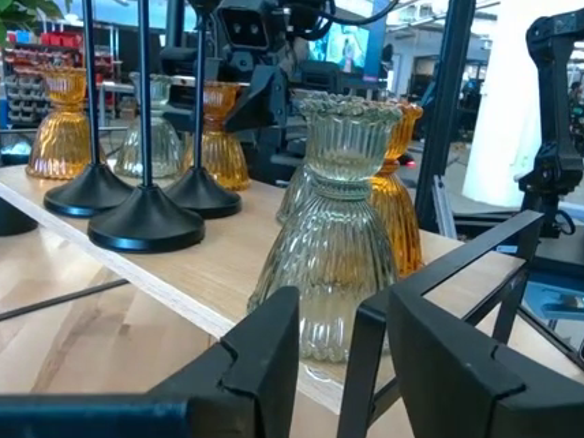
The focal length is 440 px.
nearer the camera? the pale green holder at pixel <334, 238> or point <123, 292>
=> pale green holder at pixel <334, 238>
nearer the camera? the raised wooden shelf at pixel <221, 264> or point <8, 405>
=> point <8, 405>
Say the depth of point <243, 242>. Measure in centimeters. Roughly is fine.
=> 27
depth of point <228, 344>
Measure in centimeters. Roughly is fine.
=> 7
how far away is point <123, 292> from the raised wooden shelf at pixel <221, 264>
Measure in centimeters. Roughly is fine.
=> 40
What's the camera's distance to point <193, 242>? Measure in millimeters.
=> 261
